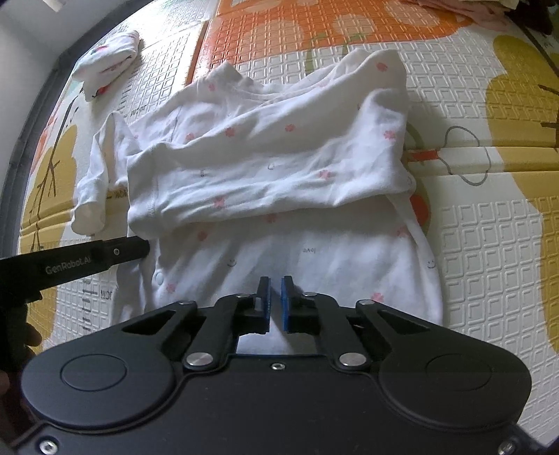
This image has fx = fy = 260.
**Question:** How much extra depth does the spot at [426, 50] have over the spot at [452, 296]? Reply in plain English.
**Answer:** The offset in depth of the spot at [426, 50] relative to the spot at [452, 296] is 1.9 inches.

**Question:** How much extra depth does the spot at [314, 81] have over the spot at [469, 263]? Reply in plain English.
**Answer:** The offset in depth of the spot at [314, 81] relative to the spot at [469, 263] is 2.0 inches.

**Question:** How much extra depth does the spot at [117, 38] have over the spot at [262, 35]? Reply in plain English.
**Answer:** The offset in depth of the spot at [117, 38] relative to the spot at [262, 35] is 2.8 inches.

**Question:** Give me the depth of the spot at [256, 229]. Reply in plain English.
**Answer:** The spot at [256, 229] appears at a camera distance of 7.1 inches.

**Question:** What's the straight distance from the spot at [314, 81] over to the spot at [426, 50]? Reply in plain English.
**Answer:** The actual distance between the spot at [314, 81] and the spot at [426, 50] is close to 5.3 inches.

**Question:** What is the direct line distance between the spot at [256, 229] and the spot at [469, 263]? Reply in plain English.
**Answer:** In the real scene, the spot at [256, 229] and the spot at [469, 263] are separated by 6.0 inches, point to point.

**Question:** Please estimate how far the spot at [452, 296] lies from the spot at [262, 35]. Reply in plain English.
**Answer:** A straight line from the spot at [452, 296] to the spot at [262, 35] would be 12.6 inches long.

